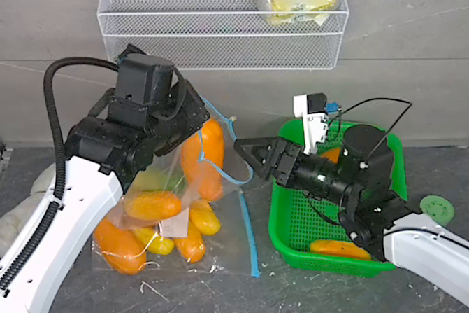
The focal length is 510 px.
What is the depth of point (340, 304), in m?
0.97
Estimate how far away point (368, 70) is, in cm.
110.0
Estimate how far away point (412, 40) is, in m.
1.04
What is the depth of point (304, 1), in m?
0.86
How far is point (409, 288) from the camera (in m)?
1.00
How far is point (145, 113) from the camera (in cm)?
57.7
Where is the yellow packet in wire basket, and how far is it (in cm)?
(277, 0), 87.1 cm
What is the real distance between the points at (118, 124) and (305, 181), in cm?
29.2
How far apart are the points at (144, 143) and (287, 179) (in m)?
0.25
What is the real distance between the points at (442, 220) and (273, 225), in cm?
36.5
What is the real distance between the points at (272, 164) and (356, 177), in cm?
11.7
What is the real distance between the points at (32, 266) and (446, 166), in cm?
103.1
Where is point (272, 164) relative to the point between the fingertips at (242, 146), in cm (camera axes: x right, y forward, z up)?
3.8, -8.3, -3.2
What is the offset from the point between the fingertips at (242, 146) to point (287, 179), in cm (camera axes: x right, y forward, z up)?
6.1, -7.2, -5.3
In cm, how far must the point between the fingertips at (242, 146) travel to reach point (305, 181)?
12.2
